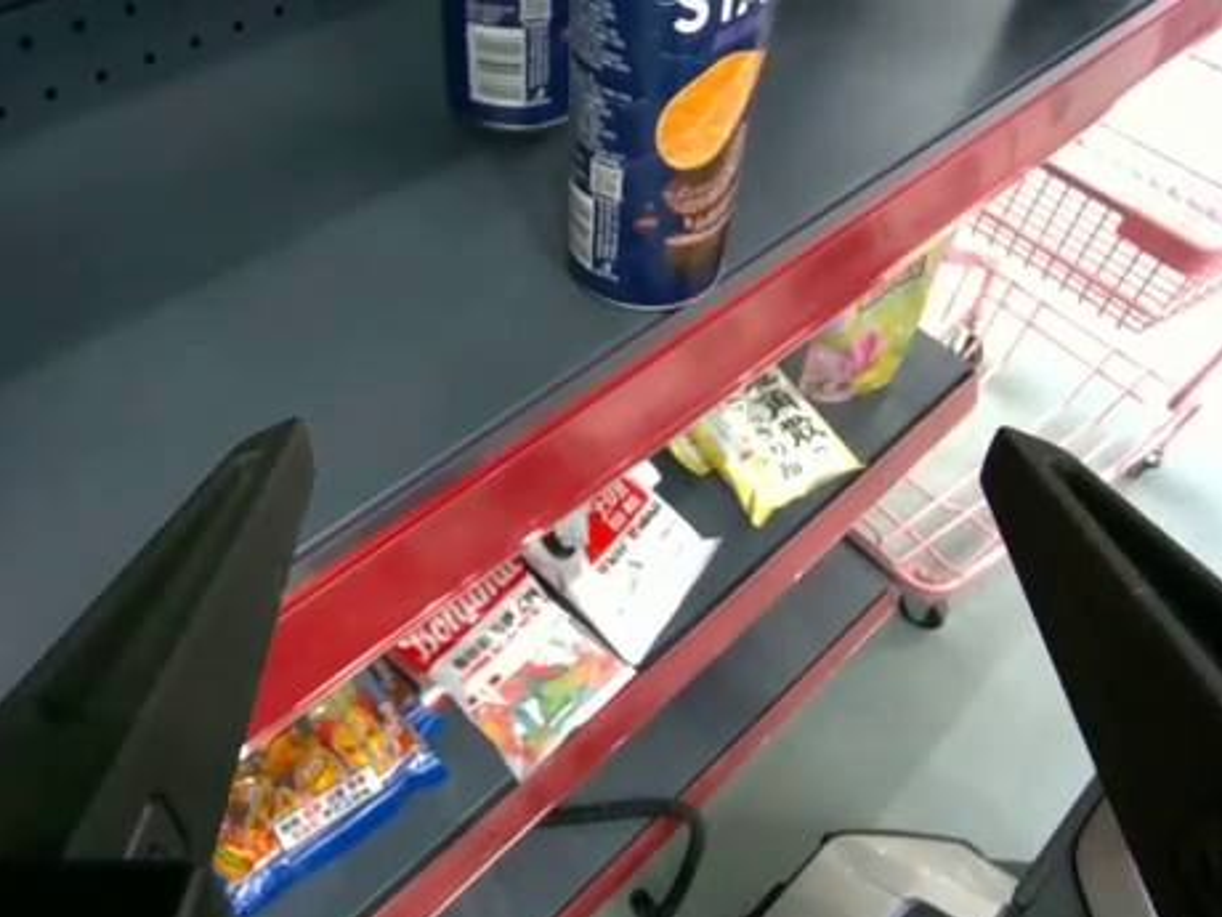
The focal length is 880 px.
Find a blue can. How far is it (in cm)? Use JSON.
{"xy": [670, 54], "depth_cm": 28.1}
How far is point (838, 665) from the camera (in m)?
1.216
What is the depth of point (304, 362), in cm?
33.6
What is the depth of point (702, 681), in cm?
113.7
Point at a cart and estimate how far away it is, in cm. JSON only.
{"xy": [1130, 261], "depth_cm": 78.9}
